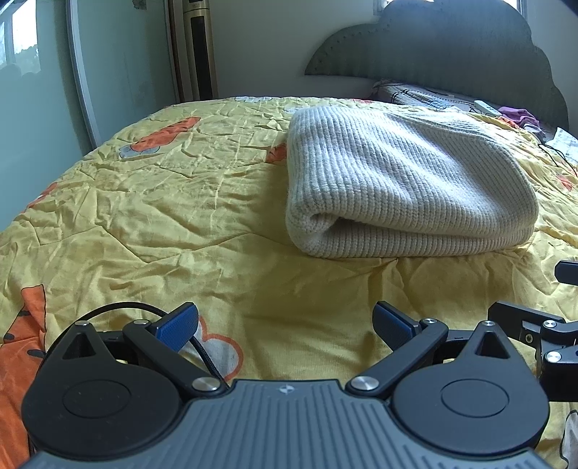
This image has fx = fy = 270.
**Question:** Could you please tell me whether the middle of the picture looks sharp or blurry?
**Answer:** It looks sharp.

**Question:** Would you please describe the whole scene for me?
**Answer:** A light-coloured ribbed knit item lies folded on a bed with a yellow patterned cover. Black and grey gripper parts fill the bottom of the view, and a dark, curved headboard stands at the back. Some other items, including something purple, lie near the far right of the bed.

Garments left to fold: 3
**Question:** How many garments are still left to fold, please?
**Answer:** 3 garments

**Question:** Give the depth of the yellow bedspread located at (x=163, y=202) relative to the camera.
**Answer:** about 26.4cm

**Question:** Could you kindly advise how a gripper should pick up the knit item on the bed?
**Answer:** Pinch a folded edge gently and lift slowly so the knit doesn't snag or stretch.

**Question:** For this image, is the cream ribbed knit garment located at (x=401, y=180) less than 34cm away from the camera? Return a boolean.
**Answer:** true

